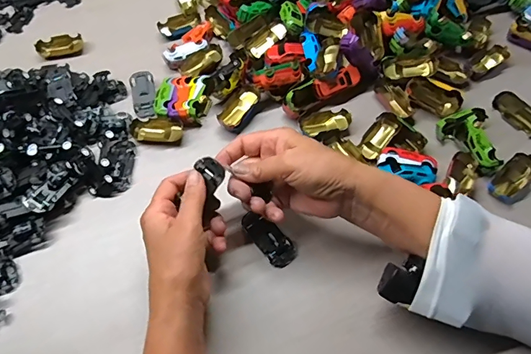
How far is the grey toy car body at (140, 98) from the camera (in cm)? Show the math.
Opposite edges: (140, 71), (147, 119)
Actual span ≈ 6.4 cm
Span in the image = √((147 − 140)² + (119 − 71)²) = 49 px
Focal length ≈ 410 px
Distance = focal length × actual span / span in the image = 410 × 6.4 / 49 = 53.6 cm
